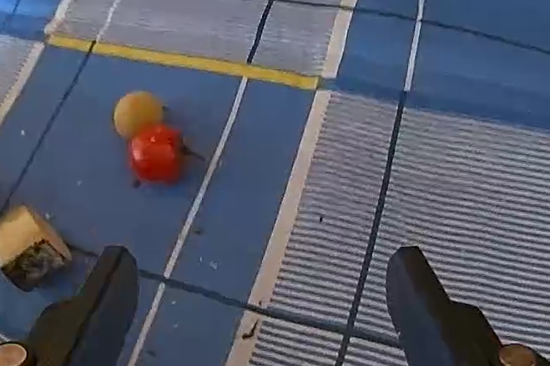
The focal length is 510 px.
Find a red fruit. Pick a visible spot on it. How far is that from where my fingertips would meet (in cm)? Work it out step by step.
Where the fingertips would meet: at (264, 258), depth: about 12.9 cm
Red fruit: at (158, 151), depth: about 21.6 cm
Ahead = object depth - fingertip depth = 21.6 - 12.9 = 8.7 cm
Right of the fingertips: about -4.4 cm
Down from the fingertips: about -2.2 cm
Distance = sqrt(ahead^2 + right^2 + down^2) = sqrt(8.7^2 + (-4.4)^2 + (-2.2)^2) = 10.0 cm
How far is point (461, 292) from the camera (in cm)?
17.9
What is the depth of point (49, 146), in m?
0.249
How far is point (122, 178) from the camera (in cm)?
23.2
